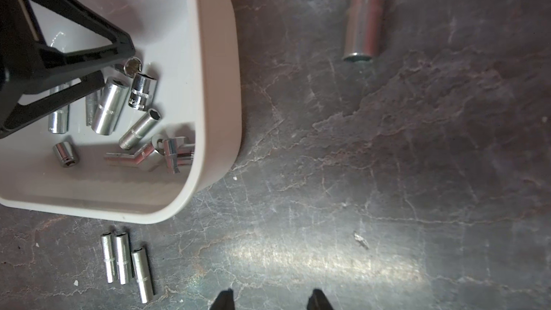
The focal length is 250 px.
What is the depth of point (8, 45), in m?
0.12
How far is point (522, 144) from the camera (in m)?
0.12
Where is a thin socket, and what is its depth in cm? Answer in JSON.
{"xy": [148, 121], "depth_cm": 20.8}
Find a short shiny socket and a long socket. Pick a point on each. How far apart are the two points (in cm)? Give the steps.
Short shiny socket: pixel (143, 86), depth: about 20.2 cm
Long socket: pixel (121, 239), depth: about 24.3 cm
Gap in the image plane: about 13.4 cm
Depth gap = 24.3 - 20.2 = 4.1 cm
Straight-line distance = sqrt(gap in the image plane^2 + depth gap^2) = sqrt(13.4^2 + 4.1^2) = 14.0 cm
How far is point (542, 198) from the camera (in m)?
0.12
